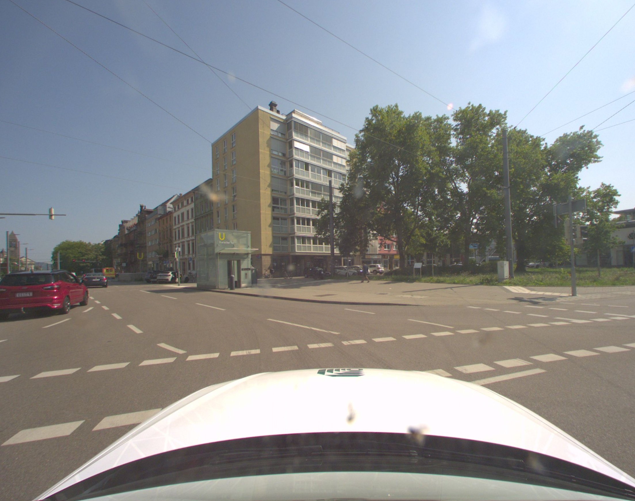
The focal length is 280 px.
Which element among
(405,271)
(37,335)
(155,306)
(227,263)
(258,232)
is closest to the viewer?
(37,335)

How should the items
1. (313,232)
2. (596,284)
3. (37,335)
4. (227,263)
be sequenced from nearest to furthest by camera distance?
(37,335) < (596,284) < (227,263) < (313,232)

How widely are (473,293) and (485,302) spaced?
286cm

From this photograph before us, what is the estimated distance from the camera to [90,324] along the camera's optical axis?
8.05m

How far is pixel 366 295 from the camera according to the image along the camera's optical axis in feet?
43.3

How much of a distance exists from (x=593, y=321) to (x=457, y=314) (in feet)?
10.2

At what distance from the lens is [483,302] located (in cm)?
1047

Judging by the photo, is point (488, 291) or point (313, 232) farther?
point (313, 232)

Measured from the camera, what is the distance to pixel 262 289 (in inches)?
724

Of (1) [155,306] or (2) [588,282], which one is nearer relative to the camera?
(1) [155,306]

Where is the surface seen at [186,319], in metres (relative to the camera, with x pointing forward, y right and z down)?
(8.29, -3.76, 1.99)

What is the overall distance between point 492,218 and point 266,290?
921 inches

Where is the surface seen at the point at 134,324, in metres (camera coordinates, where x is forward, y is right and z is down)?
(7.71, -4.86, 1.97)

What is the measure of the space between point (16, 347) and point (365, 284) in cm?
1662

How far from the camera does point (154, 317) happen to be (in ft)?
29.0

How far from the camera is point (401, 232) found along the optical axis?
114ft

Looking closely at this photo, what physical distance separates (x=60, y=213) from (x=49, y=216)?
2.10ft

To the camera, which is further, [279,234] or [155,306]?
[279,234]

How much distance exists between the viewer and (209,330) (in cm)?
664

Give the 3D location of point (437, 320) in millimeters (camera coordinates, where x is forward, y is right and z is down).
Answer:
(6967, 3127, 1808)

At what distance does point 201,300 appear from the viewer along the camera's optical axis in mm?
13362

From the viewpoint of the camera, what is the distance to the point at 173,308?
1092 cm

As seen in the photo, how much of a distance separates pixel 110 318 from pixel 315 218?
1362 inches
